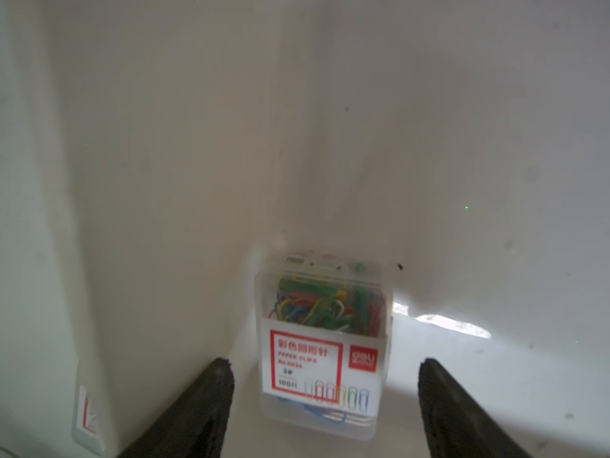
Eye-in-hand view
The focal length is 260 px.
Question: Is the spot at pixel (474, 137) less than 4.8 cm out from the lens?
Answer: Nope.

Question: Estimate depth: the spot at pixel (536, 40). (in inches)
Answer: 2.8 in or so.

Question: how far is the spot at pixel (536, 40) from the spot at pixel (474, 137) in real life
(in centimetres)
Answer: Looks like 2.9 cm.

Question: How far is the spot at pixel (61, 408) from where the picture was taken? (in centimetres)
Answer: The spot at pixel (61, 408) sits about 20.9 cm away.

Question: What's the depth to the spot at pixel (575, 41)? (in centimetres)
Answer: About 6.8 cm.

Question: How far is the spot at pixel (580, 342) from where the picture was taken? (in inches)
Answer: Estimated at 3.6 in.

